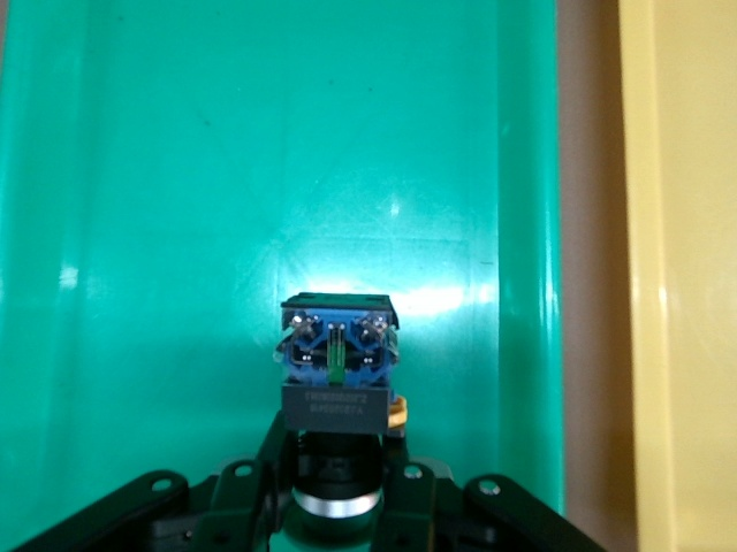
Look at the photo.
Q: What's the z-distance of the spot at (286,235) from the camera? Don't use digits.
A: twenty-one centimetres
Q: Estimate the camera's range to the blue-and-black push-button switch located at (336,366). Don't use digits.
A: thirteen centimetres
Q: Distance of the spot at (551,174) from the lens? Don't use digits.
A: nineteen centimetres
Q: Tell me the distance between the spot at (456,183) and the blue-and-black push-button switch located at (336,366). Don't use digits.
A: thirteen centimetres
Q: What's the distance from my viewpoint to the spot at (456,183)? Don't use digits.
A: twenty-two centimetres
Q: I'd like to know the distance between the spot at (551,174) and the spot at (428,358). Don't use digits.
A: ten centimetres
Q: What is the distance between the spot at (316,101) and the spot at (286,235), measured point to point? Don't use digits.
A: seven centimetres
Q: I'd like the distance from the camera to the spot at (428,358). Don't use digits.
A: twenty-one centimetres
